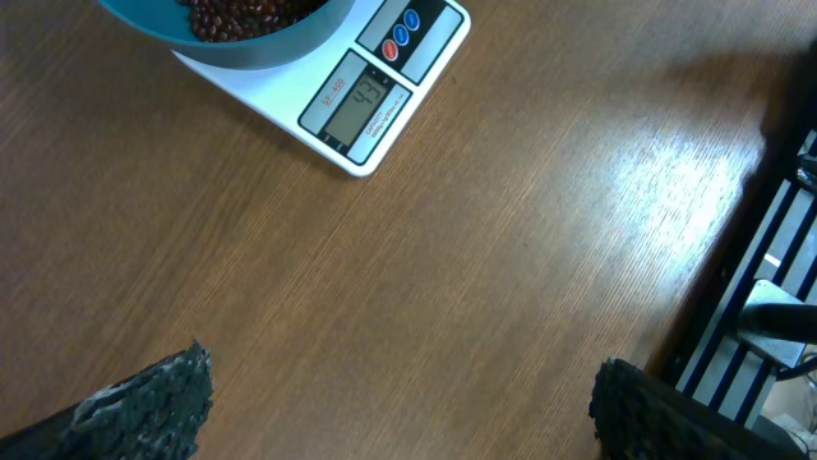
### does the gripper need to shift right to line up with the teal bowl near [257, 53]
No

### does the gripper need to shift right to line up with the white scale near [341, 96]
No

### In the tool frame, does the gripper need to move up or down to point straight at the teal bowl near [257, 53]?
up

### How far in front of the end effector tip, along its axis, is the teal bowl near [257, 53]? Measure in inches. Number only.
7.1

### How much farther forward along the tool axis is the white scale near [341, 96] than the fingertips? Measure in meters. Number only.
0.236

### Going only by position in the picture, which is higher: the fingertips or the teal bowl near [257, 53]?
The teal bowl near [257, 53]

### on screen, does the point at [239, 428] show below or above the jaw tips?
Below

